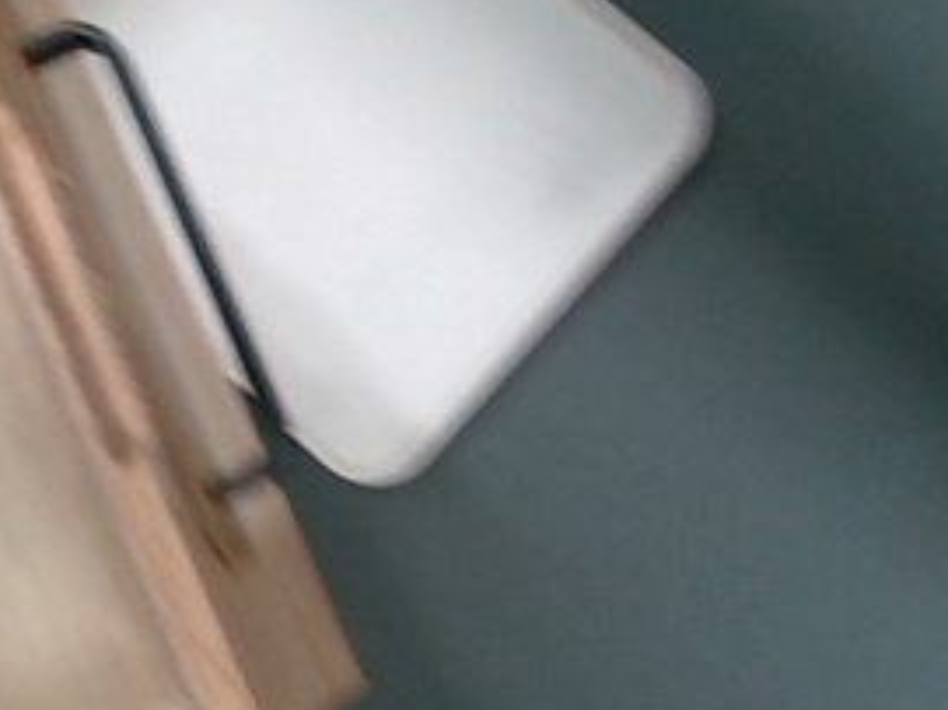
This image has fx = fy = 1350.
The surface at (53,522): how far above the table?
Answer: 27.8 cm
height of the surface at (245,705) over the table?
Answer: 32.9 cm
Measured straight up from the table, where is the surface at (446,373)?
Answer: 0.0 cm
